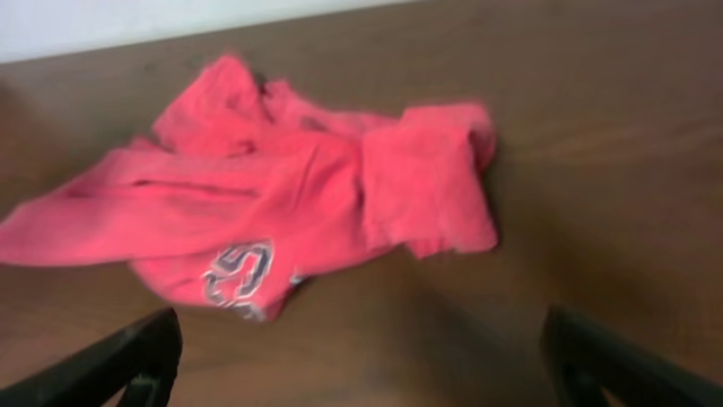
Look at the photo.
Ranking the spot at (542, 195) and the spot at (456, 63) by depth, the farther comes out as the spot at (456, 63).
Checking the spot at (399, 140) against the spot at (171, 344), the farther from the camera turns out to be the spot at (399, 140).
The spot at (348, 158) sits 29.0 centimetres from the camera.
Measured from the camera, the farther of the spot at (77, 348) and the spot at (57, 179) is the spot at (57, 179).
